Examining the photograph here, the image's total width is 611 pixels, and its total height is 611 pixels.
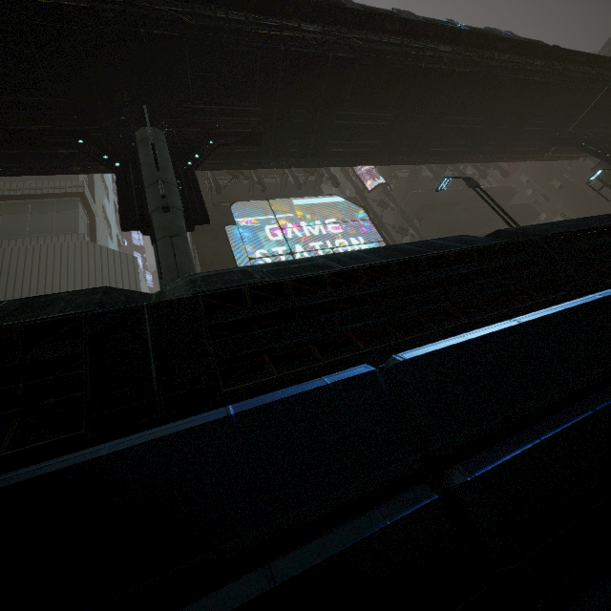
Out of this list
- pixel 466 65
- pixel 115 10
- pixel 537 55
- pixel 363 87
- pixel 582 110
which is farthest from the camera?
pixel 582 110

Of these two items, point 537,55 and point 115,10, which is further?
point 537,55

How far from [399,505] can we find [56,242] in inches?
1014

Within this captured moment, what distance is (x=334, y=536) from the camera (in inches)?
73.4

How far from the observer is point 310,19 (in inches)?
408

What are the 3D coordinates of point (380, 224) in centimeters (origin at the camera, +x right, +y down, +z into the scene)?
(548, -590, 2234)

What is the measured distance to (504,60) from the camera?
13766 millimetres

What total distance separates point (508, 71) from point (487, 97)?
1.15 m

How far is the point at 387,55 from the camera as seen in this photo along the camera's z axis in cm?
1158

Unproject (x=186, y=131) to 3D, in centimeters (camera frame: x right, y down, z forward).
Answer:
(-402, -589, 1034)

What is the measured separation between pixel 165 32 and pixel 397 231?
17347 millimetres

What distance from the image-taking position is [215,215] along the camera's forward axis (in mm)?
18469

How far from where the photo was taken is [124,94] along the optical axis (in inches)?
378

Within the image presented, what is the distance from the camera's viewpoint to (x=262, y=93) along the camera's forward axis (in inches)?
432

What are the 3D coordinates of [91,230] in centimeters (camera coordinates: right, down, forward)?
(-1725, -603, 2459)

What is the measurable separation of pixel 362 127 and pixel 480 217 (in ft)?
52.3

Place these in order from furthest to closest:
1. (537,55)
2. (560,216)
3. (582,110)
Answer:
1. (560,216)
2. (582,110)
3. (537,55)

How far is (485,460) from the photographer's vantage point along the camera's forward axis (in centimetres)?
230

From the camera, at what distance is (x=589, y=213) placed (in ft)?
94.6

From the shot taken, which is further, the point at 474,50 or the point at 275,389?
the point at 474,50

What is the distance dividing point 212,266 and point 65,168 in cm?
734

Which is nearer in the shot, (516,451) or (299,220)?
(516,451)

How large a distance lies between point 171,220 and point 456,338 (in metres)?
6.53
